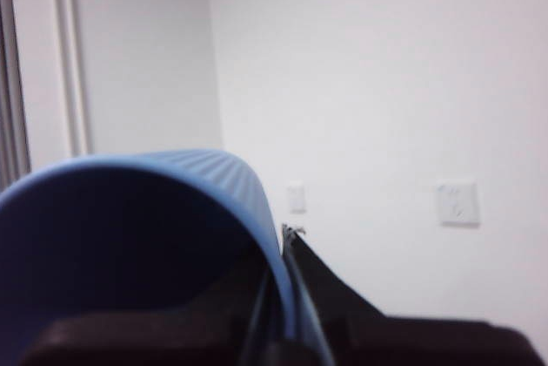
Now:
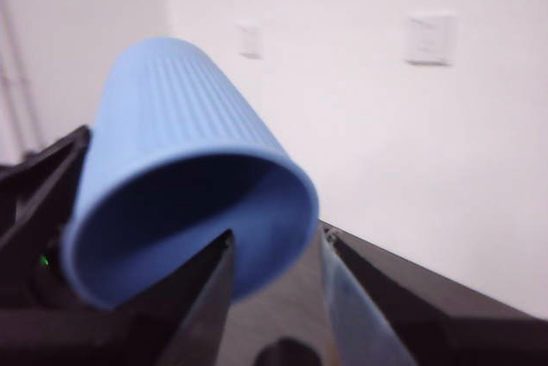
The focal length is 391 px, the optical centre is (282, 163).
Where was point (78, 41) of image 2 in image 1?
hidden
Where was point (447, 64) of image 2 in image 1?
[477, 223]
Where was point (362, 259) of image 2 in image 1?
on the gripper
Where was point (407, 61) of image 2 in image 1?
[440, 222]
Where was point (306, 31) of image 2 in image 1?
[347, 193]
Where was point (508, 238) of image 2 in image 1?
out of view
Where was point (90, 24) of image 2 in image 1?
hidden
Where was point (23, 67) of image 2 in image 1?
hidden
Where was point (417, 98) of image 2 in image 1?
[453, 256]
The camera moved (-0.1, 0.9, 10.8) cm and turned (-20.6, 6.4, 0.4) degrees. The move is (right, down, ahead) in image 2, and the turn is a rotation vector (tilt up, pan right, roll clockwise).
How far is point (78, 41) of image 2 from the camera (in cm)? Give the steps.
Same point in image 1: hidden, so can't triangulate
Depth ≈ 110.4 cm
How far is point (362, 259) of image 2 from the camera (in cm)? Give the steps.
Same point in image 1: it moves with the camera, so can't triangulate
Depth ≈ 10.9 cm
